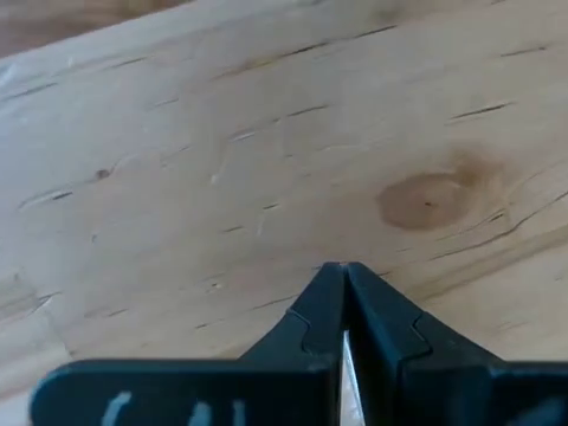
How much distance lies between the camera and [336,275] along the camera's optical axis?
0.094 meters

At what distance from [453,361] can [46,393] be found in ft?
0.169

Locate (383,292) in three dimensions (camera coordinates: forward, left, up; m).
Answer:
(0.083, -0.022, -0.018)

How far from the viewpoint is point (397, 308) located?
2.93 inches

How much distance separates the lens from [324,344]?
0.061 metres

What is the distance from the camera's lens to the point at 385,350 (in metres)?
0.067

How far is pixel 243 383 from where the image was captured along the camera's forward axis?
0.035 metres

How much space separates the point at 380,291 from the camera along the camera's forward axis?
0.084m

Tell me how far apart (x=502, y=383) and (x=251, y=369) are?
0.93 inches

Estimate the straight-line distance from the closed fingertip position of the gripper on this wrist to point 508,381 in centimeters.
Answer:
7.5

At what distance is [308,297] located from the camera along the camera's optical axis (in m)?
0.080

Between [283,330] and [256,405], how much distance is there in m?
0.031

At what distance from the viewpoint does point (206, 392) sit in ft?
0.115

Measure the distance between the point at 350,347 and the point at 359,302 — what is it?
0.052 feet

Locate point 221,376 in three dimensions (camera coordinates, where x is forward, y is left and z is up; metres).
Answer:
(0.034, 0.005, -0.015)

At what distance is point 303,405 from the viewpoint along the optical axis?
0.035 m

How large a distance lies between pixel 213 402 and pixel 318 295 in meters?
0.048

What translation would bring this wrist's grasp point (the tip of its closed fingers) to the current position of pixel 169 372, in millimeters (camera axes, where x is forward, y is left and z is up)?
(-74, 29, 6)

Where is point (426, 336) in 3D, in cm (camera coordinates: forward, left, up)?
(6.3, -2.4, -2.1)
